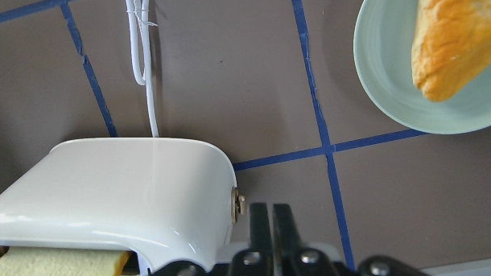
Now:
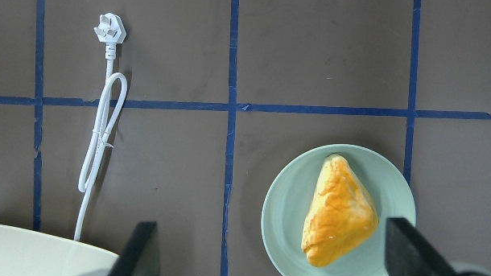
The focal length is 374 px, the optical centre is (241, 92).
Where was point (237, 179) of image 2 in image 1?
[313, 24]
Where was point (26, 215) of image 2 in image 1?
[99, 124]
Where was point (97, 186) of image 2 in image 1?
[157, 75]
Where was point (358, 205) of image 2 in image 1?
[485, 6]
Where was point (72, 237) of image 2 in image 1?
[151, 135]
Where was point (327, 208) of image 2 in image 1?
[441, 21]
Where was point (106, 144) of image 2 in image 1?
[148, 23]
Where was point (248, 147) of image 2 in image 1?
out of view
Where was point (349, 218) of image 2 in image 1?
[476, 26]
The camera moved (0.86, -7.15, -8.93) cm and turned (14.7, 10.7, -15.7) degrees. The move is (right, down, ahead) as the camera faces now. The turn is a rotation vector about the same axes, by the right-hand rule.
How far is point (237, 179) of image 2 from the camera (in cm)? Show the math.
Match in image 1: (313, 24)
Lens distortion: small
Corrected for the turn = (313, 24) rotated by (-14.7, -10.7, 15.7) degrees = (245, 132)
Parallax in y = 132 - 179 = -47 px
Pixels from centre = 132 - 92 = 40 px
Depth = (focal length * move down - pixels from centre * move ahead) / parallax = (374 * (-7.15) - 40 * (-8.93)) / (-47) = (-2674.1 - (-357.2)) / (-47) = -2316.9 / (-47) = 49.3 cm
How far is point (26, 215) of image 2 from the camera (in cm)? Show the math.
Match in image 1: (99, 124)
Lens distortion: small
Corrected for the turn = (99, 124) rotated by (-14.7, -10.7, 15.7) degrees = (-15, 175)
Parallax in x = -15 - 26 = -41 px
Pixels from centre = -15 - 241 = -256 px
Depth = (focal length * move right - pixels from centre * move ahead) / parallax = (374 * 0.86 - (-256) * (-8.93)) / (-41) = (321.64 - 2286.08) / (-41) = -1964.44 / (-41) = 47.9 cm
